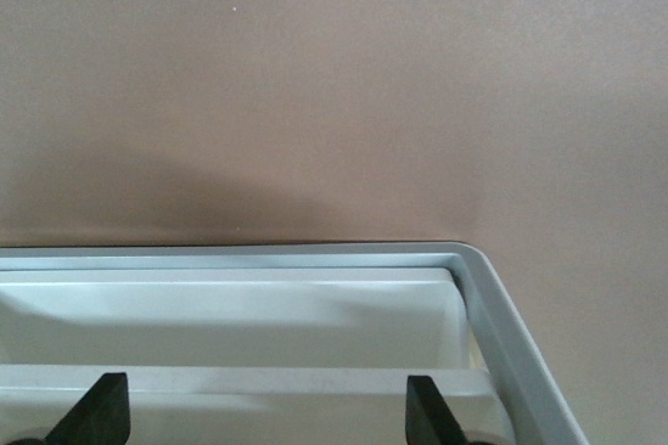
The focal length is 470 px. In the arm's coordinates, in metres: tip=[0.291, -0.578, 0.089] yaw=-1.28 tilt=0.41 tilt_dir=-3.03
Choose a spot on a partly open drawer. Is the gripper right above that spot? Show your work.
Partly open drawer: pixel (270, 377)
Going straight down, the gripper lands at: (271, 377)
Error right in the image ≈ 0.000 m
Error up in the image ≈ -0.002 m
Image right, in the arm's axes = (cos(yaw), sin(yaw)) = (cos(-1.28), sin(-1.28)) = (0.287, -0.958)
Image up, in the arm's axes = (-sin(yaw), cos(yaw)) = (0.958, 0.287)
Move = error right × image right + error up × image up = 0.000 × (0.287, -0.958) + (-0.002) × (0.958, 0.287) = (-0.002, -0.001) m
Target = tip + move = (0.291, -0.578) + (-0.002, -0.001) = (0.289, -0.579) m
Length of the move = √((-0.002)² + (-0.001)²) = 0.002 m
Lined up (within 0.02 m)? 0.002 < 0.02, so yes
